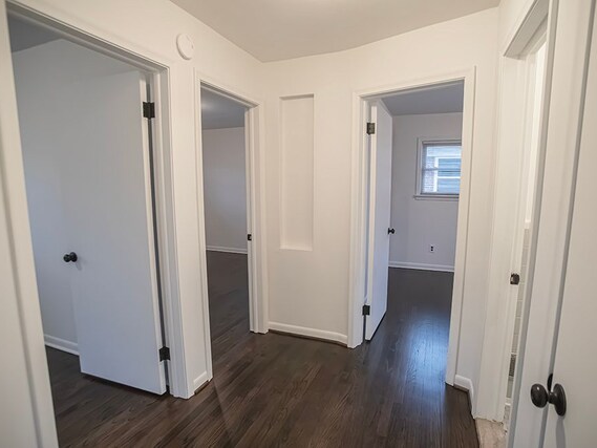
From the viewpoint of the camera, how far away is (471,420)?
1758mm

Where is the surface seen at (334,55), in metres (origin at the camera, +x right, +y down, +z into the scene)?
(0.29, -1.36, 2.42)

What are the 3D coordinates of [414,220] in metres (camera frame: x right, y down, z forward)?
(1.95, -0.05, 4.96)

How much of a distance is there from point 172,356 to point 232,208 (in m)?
4.35

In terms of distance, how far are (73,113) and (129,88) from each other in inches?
20.0

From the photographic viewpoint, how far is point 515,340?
168cm

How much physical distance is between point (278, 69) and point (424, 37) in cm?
120

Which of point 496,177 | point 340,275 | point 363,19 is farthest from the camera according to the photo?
point 340,275

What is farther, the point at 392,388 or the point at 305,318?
the point at 305,318

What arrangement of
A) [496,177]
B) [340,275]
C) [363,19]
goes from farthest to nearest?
[340,275], [363,19], [496,177]

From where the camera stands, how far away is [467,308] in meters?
1.94

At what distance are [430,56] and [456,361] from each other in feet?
6.85

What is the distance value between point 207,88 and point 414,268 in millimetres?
4219

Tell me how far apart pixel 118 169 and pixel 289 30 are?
146 centimetres

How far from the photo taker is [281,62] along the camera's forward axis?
2.60 meters

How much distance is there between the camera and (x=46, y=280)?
260 centimetres

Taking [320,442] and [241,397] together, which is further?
[241,397]

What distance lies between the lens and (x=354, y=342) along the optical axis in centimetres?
259

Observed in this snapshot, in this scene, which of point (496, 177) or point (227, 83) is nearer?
point (496, 177)

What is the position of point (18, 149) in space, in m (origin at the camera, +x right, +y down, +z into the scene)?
(-0.99, -0.26, 1.12)

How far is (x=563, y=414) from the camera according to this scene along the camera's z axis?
2.19 ft

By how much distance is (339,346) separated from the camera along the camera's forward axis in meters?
2.63

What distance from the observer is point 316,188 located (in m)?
2.60
